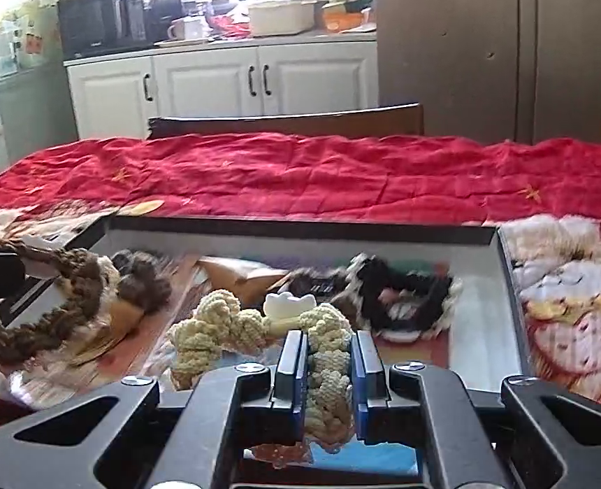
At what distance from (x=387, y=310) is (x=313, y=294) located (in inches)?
1.75

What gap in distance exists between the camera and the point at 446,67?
133.9 centimetres

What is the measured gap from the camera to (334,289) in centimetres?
31.0

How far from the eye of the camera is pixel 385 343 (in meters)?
0.302

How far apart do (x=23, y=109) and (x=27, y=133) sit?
110 millimetres

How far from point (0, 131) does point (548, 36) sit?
6.677 ft

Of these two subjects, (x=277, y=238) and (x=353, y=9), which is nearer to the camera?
(x=277, y=238)

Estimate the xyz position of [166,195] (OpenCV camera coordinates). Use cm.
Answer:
(-14.6, -5.2, 55.6)

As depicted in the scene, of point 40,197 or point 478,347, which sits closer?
point 478,347

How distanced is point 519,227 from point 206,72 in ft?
5.575

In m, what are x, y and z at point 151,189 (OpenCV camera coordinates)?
(-0.168, -0.061, 0.572)

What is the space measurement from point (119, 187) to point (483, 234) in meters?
0.415

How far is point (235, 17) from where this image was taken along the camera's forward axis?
200.5 centimetres

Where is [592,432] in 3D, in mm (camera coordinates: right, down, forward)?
(46, 31, 71)

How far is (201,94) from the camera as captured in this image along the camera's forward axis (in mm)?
1936

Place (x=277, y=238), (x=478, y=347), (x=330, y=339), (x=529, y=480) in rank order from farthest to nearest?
1. (x=277, y=238)
2. (x=478, y=347)
3. (x=330, y=339)
4. (x=529, y=480)

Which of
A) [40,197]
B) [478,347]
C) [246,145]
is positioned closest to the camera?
[478,347]

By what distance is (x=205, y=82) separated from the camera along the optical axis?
191.4 cm

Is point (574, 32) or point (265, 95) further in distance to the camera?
point (265, 95)

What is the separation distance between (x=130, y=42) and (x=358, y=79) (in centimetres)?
94.3

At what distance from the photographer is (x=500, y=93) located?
132.9cm

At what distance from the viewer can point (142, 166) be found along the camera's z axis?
2.062 feet

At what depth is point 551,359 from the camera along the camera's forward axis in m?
0.276
